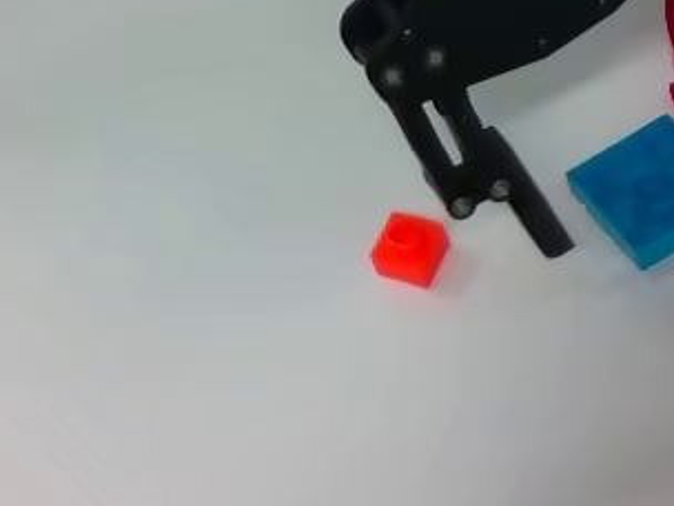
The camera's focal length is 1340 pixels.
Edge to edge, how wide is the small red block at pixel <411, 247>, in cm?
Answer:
1.8 cm.
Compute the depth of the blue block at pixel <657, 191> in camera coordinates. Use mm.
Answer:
346 mm.
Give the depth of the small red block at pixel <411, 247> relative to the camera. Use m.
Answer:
0.356 m.
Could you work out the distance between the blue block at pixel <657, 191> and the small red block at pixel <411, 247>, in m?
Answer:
0.065 m.
